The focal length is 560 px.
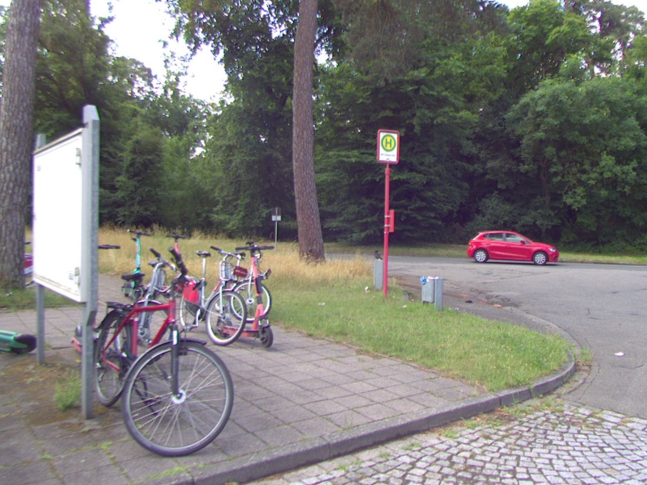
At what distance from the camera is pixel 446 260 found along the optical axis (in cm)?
2563

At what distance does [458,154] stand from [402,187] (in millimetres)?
13011

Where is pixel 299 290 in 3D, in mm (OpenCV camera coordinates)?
(-531, 1022, 12663)

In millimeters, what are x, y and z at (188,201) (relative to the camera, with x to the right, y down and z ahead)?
(-10362, -3058, 44113)

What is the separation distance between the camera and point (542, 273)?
65.1 ft

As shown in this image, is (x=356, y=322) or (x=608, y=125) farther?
(x=608, y=125)

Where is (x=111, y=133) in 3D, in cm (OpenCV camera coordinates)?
(-1642, -817, 4463)

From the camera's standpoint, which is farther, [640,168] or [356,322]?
[640,168]

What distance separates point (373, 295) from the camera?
443 inches

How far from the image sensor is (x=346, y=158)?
30.9m

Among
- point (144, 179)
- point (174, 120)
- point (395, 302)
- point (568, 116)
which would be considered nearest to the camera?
point (395, 302)

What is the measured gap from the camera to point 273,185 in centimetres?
3970

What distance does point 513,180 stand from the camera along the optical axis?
38242 millimetres

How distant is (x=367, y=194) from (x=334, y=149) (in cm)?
377

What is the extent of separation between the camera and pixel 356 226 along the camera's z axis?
34738mm

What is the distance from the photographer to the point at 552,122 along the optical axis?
32587 mm

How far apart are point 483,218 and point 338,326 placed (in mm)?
32264

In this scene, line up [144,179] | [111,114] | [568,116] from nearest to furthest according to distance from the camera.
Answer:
[568,116]
[144,179]
[111,114]

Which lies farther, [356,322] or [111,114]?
[111,114]

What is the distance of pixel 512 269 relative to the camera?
21347 millimetres

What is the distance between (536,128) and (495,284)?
21.1 m

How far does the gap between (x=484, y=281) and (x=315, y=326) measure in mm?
11374

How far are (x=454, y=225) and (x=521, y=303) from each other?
28092 millimetres
